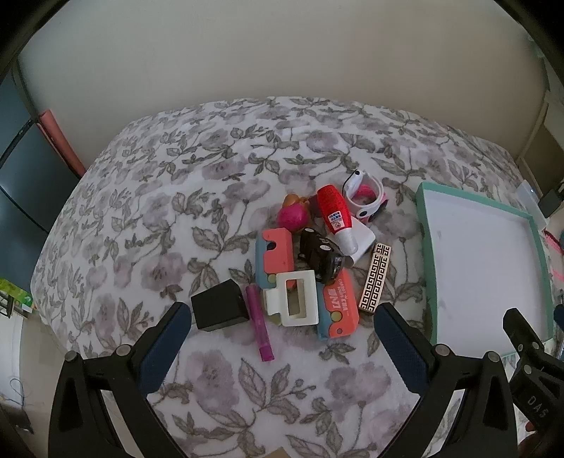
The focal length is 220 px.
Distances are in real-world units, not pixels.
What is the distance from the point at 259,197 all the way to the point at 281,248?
0.326ft

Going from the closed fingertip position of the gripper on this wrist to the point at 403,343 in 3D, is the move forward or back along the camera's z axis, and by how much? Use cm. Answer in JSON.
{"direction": "back", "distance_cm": 5.6}

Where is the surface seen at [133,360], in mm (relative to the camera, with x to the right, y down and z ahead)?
(-55, 44, 57)

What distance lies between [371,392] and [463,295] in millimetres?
159

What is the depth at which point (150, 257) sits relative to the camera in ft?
0.89

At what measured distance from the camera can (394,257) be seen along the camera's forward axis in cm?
23.2

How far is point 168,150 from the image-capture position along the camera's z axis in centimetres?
40.3

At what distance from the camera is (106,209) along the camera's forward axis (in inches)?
13.64

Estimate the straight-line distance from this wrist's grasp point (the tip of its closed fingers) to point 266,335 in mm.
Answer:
87

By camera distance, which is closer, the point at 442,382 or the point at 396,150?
the point at 442,382

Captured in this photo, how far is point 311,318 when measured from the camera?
7.32 inches

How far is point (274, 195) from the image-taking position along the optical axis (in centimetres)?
29.5

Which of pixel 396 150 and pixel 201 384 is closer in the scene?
pixel 201 384

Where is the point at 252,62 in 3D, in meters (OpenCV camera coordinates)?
(-0.072, -0.455, 0.406)

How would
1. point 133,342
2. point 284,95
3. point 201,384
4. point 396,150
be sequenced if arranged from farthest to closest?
point 284,95, point 396,150, point 133,342, point 201,384

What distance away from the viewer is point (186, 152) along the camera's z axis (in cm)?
38.6

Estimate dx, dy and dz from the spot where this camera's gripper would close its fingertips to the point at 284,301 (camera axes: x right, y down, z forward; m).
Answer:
(0.004, 0.019, 0.062)

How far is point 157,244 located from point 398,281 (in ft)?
1.05

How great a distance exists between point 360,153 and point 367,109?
179 millimetres

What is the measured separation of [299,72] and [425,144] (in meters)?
0.34

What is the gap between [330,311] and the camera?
0.19 meters

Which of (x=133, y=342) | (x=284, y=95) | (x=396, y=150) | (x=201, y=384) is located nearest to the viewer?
(x=201, y=384)

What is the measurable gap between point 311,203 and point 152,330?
210 millimetres

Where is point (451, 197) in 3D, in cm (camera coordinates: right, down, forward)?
(25.1, -6.5, 24.2)

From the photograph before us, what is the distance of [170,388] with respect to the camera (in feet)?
0.60

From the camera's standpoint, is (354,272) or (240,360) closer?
(240,360)

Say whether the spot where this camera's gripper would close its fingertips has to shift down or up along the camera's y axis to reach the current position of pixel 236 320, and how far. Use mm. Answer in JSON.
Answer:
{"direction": "down", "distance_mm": 41}
